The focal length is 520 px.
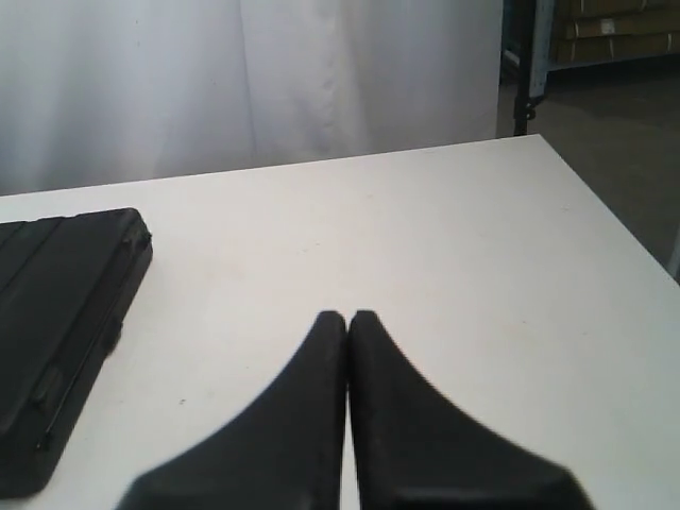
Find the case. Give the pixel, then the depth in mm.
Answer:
(58, 320), 367 mm

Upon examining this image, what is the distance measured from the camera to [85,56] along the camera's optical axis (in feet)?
2.497

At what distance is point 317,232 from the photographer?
54.1cm

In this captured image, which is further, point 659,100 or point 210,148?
point 659,100

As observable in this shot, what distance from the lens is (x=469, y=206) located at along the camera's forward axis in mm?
553

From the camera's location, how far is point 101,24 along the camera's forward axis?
739mm

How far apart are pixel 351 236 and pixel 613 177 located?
5.310 feet

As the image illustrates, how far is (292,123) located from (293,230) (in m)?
0.314

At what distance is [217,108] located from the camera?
804mm

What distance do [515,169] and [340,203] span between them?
21.0 centimetres

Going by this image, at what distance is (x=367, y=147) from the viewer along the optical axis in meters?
0.850

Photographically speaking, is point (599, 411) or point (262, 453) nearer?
point (262, 453)

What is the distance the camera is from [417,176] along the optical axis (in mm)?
621

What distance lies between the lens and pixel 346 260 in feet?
1.620

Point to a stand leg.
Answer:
(523, 64)

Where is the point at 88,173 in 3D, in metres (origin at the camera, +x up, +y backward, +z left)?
(0.095, -0.844, 0.400)

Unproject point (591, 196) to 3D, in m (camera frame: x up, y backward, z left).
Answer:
(0.038, -0.547, -0.262)

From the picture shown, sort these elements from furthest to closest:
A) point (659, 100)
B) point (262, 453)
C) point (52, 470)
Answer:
point (659, 100), point (52, 470), point (262, 453)

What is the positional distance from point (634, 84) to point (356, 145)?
7.519 ft
